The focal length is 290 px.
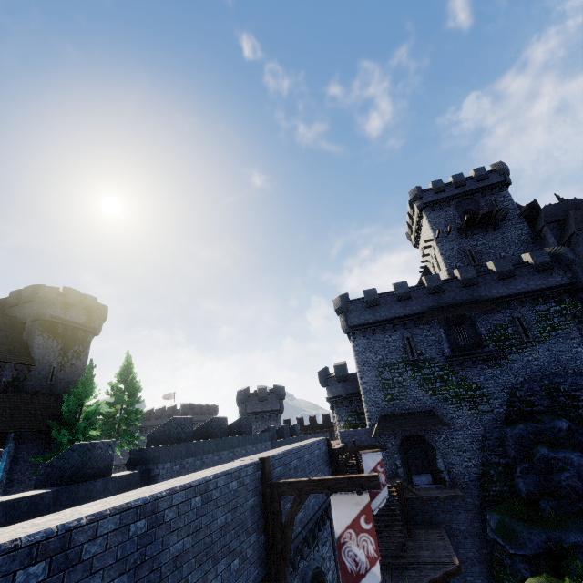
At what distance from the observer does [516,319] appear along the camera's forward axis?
2548cm

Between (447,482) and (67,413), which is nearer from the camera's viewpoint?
(447,482)

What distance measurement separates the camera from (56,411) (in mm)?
27531

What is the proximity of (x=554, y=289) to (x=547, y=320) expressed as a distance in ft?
9.47

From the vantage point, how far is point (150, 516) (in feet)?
15.5

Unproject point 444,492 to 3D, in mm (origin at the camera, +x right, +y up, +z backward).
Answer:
(11157, -14600, -21188)

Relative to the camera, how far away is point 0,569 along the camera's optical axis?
116 inches

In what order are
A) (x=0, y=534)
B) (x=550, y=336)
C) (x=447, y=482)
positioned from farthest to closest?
(x=550, y=336), (x=447, y=482), (x=0, y=534)

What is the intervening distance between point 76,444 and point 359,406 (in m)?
28.1

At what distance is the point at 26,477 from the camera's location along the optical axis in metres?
23.8

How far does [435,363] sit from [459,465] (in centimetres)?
796

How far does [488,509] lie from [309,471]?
17.7 meters

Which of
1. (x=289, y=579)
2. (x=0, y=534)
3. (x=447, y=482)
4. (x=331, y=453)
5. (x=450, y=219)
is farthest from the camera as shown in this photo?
(x=450, y=219)

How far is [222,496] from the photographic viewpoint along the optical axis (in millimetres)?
6629

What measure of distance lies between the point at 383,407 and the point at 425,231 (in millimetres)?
24895

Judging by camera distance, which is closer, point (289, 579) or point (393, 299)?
point (289, 579)

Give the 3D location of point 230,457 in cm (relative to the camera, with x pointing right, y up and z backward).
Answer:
(-290, -785, -1377)

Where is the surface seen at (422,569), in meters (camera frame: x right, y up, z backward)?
(7.15, -15.22, -15.95)

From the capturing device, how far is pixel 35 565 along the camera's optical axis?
10.5 feet

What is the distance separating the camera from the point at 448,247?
116 feet

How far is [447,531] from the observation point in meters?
21.8

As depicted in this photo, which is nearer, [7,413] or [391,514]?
[391,514]

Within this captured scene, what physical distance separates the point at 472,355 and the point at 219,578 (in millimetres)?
25819
